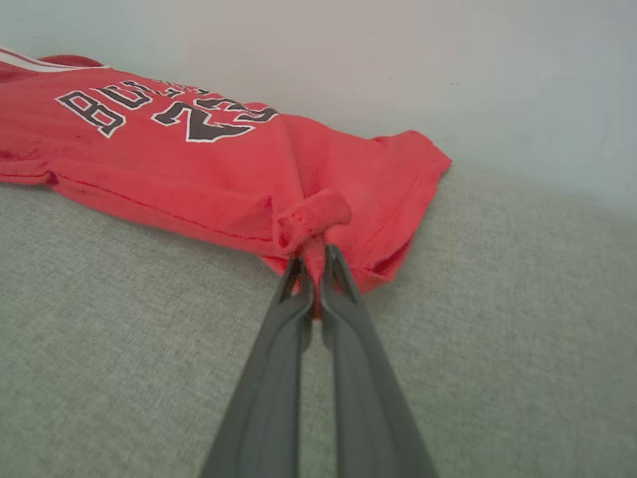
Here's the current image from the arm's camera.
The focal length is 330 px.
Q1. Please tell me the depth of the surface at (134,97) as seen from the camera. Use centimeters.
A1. about 25.7 cm

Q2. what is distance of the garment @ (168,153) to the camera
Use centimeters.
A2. about 20.3 cm

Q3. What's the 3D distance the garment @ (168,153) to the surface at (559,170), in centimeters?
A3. about 41.5 cm

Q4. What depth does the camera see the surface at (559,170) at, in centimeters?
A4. about 37.9 cm

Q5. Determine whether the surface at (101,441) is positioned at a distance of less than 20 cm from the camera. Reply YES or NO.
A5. YES

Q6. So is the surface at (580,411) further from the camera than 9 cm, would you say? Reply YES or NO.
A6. YES

